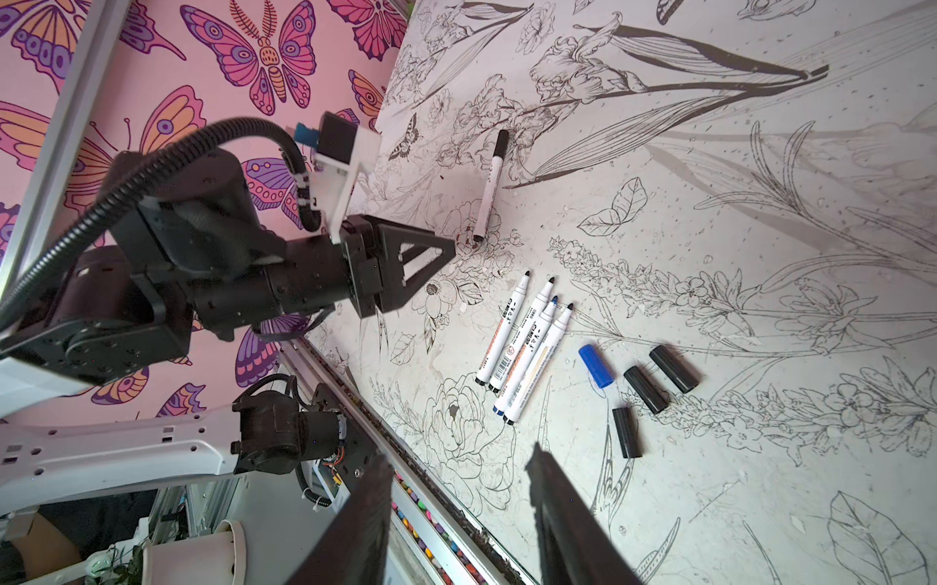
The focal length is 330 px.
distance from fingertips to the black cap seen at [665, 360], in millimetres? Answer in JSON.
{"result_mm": 219}
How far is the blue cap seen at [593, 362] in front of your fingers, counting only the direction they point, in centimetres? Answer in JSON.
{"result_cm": 16.1}
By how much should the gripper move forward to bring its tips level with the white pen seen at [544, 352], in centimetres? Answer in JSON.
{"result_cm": 18.9}
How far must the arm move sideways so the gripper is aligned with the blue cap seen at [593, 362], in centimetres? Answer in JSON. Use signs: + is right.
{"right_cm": 11.8}
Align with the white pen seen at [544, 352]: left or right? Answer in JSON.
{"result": "right"}
